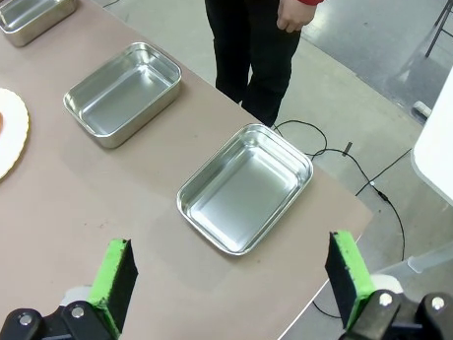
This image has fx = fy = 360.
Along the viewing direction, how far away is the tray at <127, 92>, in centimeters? 62.8 cm
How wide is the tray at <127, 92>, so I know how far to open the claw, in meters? 0.190 m
